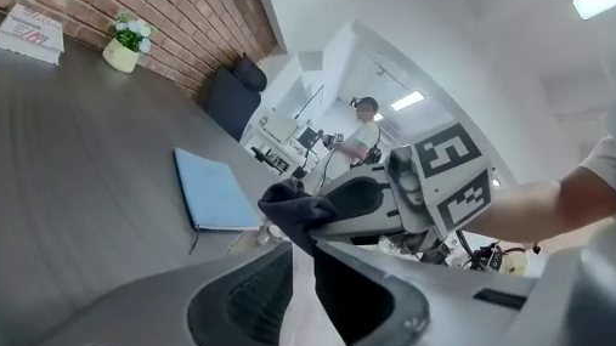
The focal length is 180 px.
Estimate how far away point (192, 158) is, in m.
0.385
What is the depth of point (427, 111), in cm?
340.8
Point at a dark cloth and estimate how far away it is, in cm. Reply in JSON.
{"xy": [298, 213], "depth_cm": 18.0}
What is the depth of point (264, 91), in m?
1.422
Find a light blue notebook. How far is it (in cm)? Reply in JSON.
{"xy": [216, 202], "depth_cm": 32.5}
